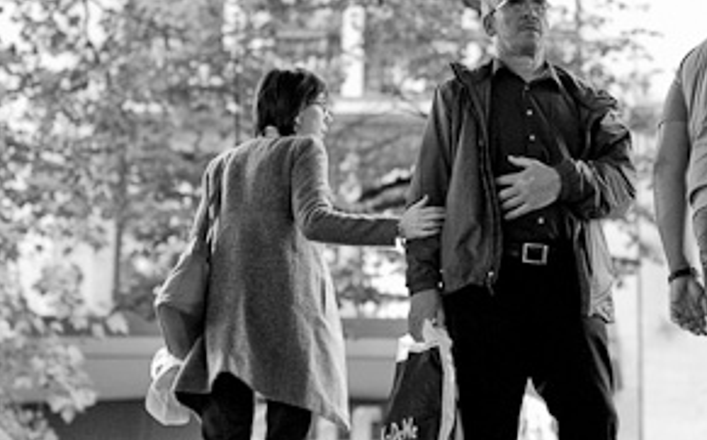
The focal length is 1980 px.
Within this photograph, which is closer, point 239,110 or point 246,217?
point 246,217

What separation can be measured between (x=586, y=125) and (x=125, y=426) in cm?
1679

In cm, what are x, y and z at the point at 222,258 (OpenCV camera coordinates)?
(-48, 14, 724)

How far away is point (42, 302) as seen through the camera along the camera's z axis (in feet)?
67.7

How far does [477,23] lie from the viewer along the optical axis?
57.6 feet

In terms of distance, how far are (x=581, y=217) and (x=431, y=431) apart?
0.86 m

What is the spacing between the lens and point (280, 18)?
17.4m

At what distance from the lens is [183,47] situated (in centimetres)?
1716

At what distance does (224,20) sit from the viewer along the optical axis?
17468 millimetres

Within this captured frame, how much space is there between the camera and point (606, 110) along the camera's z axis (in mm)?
6803

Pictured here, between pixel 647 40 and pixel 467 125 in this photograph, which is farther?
pixel 647 40

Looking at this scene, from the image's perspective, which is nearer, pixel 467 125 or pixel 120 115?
pixel 467 125

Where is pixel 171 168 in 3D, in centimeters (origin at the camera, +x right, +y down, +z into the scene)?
(-155, -44, 1696)

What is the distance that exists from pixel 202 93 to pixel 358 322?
4957 mm

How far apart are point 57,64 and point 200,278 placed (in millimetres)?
11738

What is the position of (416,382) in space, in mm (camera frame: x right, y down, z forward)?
(208, 534, 6516)

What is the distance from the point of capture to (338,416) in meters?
7.12

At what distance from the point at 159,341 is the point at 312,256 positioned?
14.3m

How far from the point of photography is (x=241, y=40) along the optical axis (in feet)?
56.4

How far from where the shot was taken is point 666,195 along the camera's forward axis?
653cm

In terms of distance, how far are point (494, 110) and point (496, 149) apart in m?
0.15
